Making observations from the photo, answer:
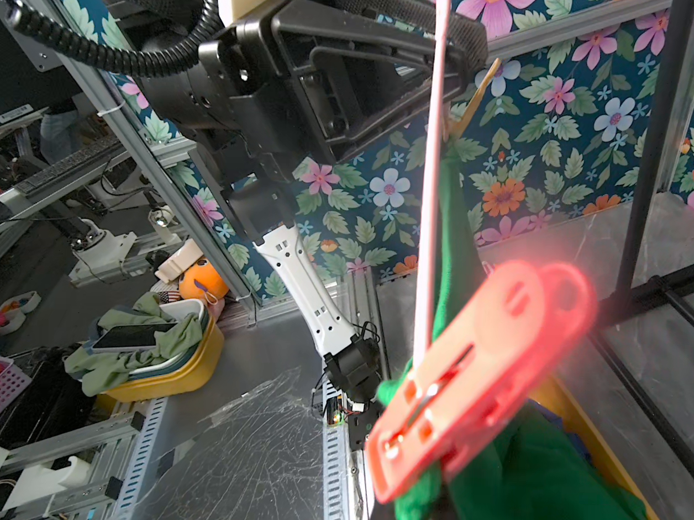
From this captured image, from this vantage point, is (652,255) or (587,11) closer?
(587,11)

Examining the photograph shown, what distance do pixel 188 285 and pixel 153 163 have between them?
284mm

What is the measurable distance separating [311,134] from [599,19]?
0.708m

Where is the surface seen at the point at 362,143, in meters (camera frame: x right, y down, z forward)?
(0.010, -0.056, 0.197)

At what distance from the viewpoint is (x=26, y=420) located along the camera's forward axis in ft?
4.249

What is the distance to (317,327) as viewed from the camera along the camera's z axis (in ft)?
1.898

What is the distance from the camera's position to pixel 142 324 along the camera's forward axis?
2.787 feet

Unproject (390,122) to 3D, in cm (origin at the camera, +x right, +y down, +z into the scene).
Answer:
(2.3, -6.4, 18.7)

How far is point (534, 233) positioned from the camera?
0.848 m

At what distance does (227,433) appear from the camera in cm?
73.4

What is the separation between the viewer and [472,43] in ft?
0.510

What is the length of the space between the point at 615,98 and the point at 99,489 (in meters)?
1.216

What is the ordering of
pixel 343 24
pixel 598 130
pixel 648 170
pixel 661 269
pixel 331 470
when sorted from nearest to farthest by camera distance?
pixel 343 24
pixel 648 170
pixel 331 470
pixel 661 269
pixel 598 130

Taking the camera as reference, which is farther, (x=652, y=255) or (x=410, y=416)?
(x=652, y=255)

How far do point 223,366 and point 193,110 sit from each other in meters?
0.718

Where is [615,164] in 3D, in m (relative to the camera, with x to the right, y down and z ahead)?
(0.634, -0.210, 0.803)

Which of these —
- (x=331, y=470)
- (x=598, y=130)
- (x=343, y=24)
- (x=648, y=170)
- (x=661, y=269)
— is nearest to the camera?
(x=343, y=24)

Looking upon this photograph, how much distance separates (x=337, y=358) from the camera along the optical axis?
1.908 feet

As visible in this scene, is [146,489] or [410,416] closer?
[410,416]

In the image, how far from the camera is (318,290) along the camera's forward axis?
579 mm

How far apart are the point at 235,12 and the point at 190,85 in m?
0.065

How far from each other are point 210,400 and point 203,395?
0.088 ft

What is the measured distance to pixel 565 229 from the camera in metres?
0.807
